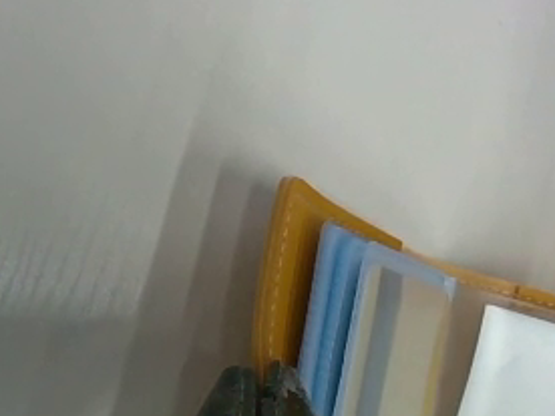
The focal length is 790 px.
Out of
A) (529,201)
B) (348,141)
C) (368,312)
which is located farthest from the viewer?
(529,201)

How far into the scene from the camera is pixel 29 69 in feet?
0.459

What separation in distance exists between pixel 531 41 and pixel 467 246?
0.215 ft

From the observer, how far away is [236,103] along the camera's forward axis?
6.68 inches

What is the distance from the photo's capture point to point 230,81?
16.9 centimetres

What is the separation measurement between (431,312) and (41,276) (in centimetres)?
9.0

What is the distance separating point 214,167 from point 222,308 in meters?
0.030

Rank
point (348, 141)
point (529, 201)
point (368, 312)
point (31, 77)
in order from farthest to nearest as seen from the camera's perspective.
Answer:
point (529, 201), point (348, 141), point (368, 312), point (31, 77)

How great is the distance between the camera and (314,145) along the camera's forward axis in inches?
7.28

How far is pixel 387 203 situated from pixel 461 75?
1.76 inches

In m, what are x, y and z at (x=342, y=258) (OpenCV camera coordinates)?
(0.013, 0.011, 0.162)

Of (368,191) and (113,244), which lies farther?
(368,191)

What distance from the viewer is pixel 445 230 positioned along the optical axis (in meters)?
0.218

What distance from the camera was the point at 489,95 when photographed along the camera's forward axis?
0.746 ft

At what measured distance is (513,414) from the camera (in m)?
0.193

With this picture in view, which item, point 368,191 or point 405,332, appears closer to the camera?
point 405,332

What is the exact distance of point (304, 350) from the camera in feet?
0.518

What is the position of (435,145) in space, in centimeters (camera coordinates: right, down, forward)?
(4.2, -1.6, 21.3)

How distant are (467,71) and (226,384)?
12.8 cm

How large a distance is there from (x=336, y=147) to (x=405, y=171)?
1.00 inches

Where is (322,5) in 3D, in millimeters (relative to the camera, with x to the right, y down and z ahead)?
(10, -46, 185)

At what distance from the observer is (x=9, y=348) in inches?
5.45

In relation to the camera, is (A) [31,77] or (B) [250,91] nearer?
(A) [31,77]
